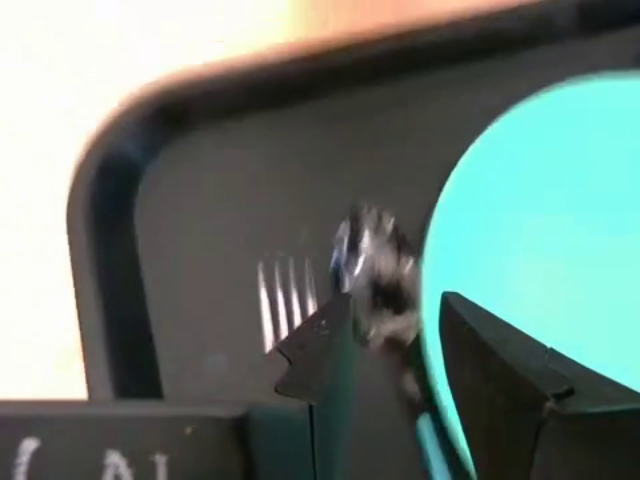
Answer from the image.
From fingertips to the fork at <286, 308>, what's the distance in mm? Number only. 104
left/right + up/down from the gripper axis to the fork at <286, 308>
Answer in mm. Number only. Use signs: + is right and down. (-43, 43)
